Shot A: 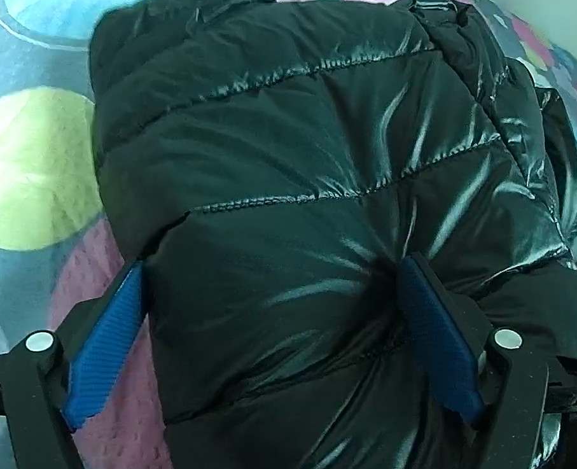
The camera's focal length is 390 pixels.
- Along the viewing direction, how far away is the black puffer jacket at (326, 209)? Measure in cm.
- 11.6 centimetres
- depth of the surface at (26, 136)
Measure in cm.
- 17.1 centimetres
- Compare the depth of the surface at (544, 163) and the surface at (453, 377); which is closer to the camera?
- The surface at (453, 377)
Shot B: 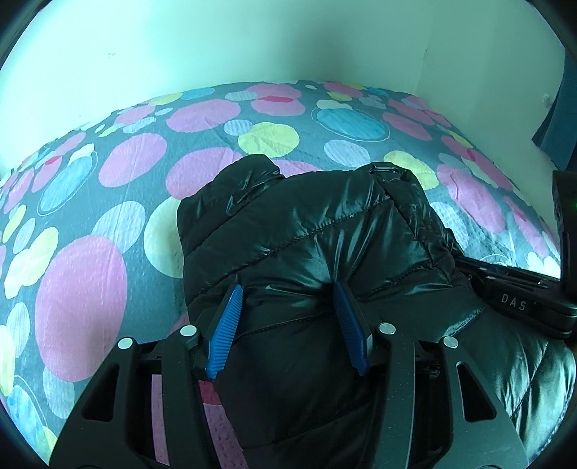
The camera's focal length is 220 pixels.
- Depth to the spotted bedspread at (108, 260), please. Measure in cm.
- 18.1 centimetres
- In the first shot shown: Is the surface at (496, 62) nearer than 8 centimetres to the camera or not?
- No
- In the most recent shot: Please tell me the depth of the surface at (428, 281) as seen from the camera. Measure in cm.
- 11.4 centimetres
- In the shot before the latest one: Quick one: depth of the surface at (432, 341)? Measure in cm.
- 9.0 centimetres
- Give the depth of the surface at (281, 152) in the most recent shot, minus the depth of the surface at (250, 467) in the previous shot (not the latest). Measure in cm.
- 22.1 centimetres
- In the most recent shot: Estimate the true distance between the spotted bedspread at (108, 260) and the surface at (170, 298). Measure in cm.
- 9.7 centimetres
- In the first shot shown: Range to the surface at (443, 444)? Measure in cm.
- 9.0 centimetres
